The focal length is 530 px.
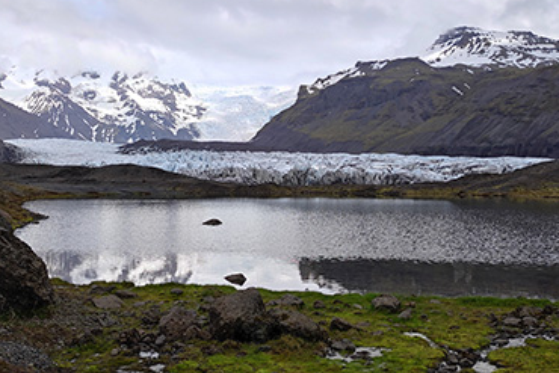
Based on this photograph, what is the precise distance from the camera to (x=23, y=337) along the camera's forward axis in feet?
57.7

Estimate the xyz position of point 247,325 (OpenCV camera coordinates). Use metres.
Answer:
(-1.23, 5.13, 19.61)

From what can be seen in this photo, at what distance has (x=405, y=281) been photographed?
37.5 meters

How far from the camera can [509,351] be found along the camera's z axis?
67.0ft

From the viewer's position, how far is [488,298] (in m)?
30.2

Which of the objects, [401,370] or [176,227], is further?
[176,227]

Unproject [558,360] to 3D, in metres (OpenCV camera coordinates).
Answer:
(9.56, 6.01, 19.37)

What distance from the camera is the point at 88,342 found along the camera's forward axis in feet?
62.7

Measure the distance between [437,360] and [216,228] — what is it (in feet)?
173

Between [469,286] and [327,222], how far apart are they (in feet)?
136

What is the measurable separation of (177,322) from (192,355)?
9.01 ft

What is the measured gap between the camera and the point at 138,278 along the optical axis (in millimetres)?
37348

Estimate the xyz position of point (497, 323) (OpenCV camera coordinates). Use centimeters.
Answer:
(962, 612, 2464)

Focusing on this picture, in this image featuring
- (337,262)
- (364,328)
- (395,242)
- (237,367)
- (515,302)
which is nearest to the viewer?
(237,367)

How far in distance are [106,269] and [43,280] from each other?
59.6 ft

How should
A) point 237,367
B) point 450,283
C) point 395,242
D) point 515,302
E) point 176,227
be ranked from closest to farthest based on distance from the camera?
point 237,367 → point 515,302 → point 450,283 → point 395,242 → point 176,227

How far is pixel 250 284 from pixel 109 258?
592 inches

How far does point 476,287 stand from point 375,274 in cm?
691

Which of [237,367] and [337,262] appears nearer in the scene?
[237,367]

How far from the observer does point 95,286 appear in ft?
102

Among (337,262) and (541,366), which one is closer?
(541,366)

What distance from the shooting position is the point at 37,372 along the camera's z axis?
49.3 ft

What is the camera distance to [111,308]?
970 inches
